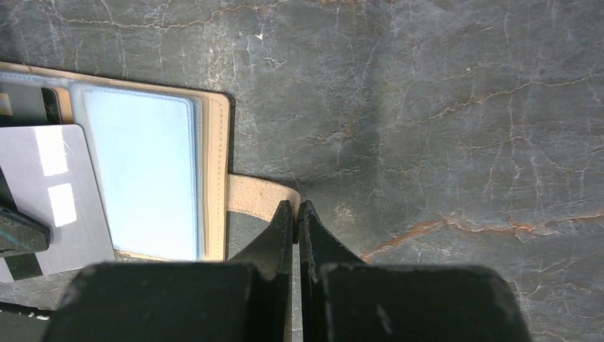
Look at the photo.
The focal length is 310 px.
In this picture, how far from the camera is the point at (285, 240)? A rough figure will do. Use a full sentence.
The depth of the point at (285, 240) is 10 cm.
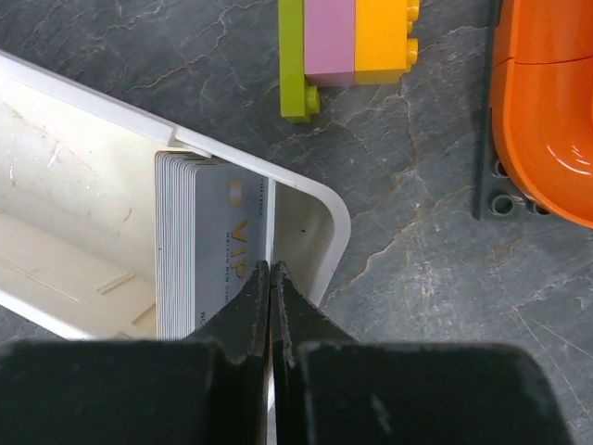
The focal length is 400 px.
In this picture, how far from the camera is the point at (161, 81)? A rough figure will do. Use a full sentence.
The depth of the point at (161, 81) is 20 cm.
